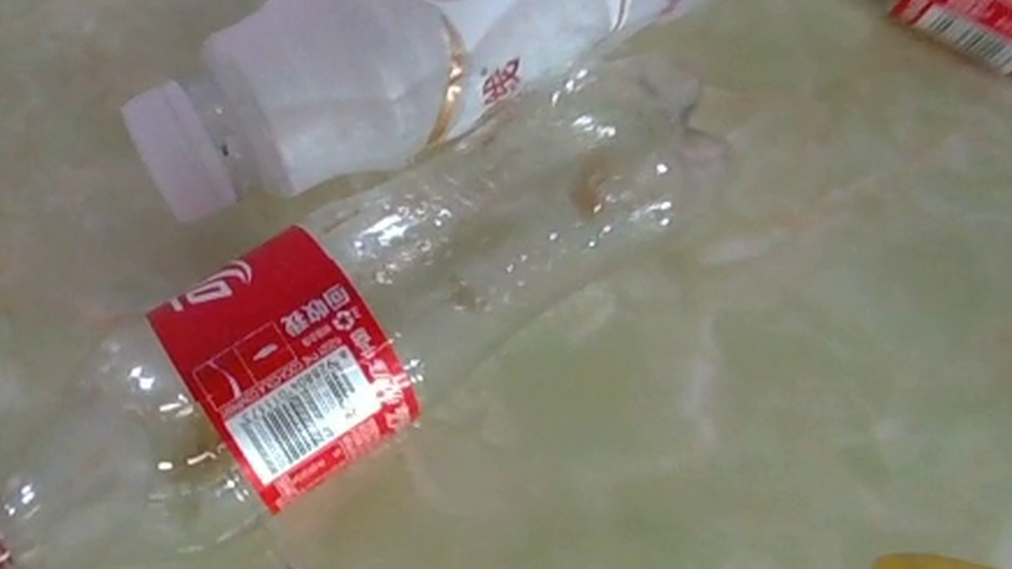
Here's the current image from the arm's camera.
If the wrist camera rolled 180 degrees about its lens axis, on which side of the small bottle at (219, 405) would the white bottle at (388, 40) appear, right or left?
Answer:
left
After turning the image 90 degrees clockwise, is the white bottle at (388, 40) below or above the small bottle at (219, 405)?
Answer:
below
